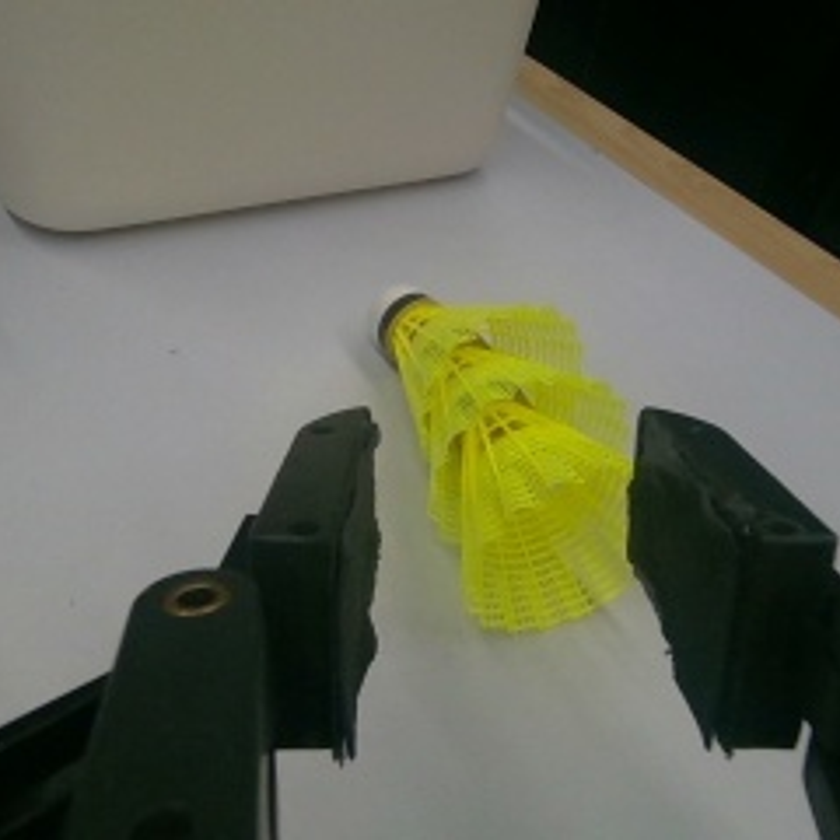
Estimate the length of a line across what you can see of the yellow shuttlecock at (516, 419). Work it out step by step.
Physical size ≈ 10.1 cm
Endpoints: (483, 304), (575, 620)
Apparent size = √((575 - 483)² + (620 - 304)²) = 329 px
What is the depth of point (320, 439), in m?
0.095
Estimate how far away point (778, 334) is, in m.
0.356
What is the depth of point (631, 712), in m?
0.209
